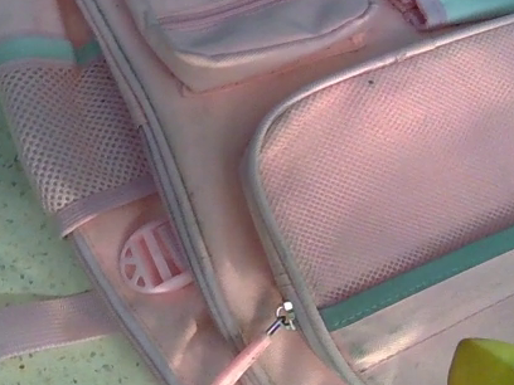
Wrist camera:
> pointing line of jaws within 2 inches of the bag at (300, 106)
Write 1 for yes and 0 for no.
1
> The bag is how far from the camera?
7.9 inches
> you're the gripper. is the small metal zip slider at (227, 379) less than 8 inches from your fingertips? Write 1 for yes and 0 for no.
1
